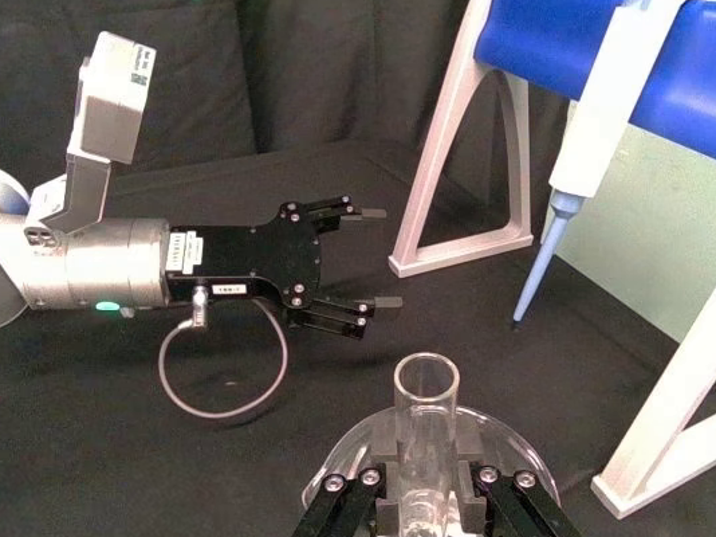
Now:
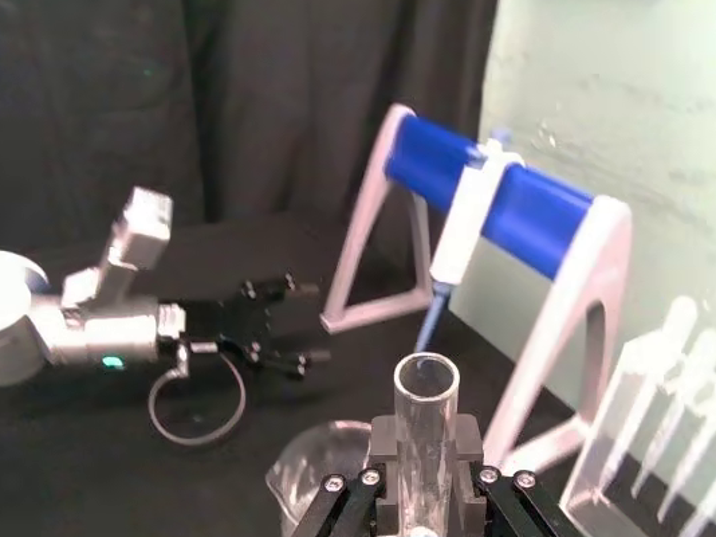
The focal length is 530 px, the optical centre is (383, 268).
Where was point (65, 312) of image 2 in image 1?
[29, 234]
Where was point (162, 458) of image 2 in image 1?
[181, 433]
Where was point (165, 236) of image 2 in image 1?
[140, 103]
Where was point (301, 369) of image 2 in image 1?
[360, 320]
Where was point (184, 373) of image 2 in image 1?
[200, 324]
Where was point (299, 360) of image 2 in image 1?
[359, 308]
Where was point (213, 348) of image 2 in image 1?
[242, 290]
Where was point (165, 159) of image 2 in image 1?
[203, 72]
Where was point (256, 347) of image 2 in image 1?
[299, 288]
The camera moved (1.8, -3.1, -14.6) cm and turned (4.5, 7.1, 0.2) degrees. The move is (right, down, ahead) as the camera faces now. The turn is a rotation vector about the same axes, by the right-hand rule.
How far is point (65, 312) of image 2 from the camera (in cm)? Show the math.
Match in image 1: (29, 234)
Lens distortion: small
Without the rotation = (29, 234) rotated by (-4.5, -7.1, -0.2) degrees = (-74, 276)
Shift in x = -74 - 65 = -139 px
Pixels from centre = -74 - 383 = -457 px
Depth = (focal length * move right - pixels from centre * move ahead) / shift = (530 * 1.8 - (-457) * (-14.6)) / (-139) = (954 - 6672.2) / (-139) = -5718.2 / (-139) = 41.1 cm
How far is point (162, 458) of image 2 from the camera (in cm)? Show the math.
Match in image 1: (181, 433)
Lens distortion: small
Without the rotation = (181, 433) rotated by (-4.5, -7.1, -0.2) degrees = (95, 492)
Shift in x = 95 - 162 = -67 px
Pixels from centre = 95 - 383 = -288 px
Depth = (focal length * move right - pixels from centre * move ahead) / shift = (530 * 1.8 - (-288) * (-14.6)) / (-67) = (954 - 4204.8) / (-67) = -3250.8 / (-67) = 48.5 cm
